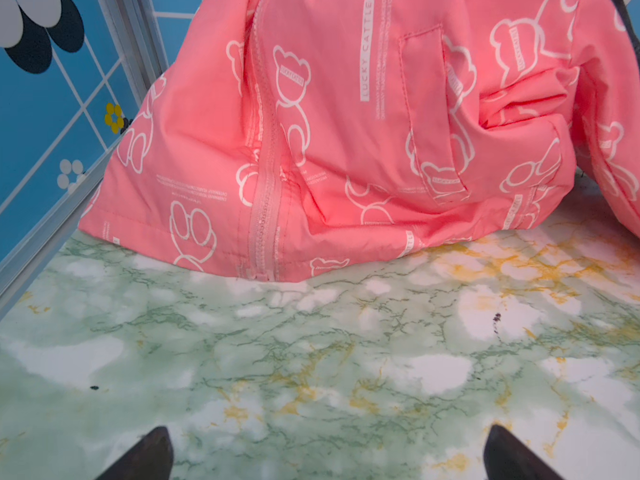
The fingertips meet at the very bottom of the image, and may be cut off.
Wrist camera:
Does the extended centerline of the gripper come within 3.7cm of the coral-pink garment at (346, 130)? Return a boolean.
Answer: False
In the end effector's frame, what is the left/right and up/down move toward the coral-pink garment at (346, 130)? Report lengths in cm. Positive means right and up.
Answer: 1.6, 6.7
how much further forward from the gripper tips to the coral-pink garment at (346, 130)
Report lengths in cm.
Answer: 14.5
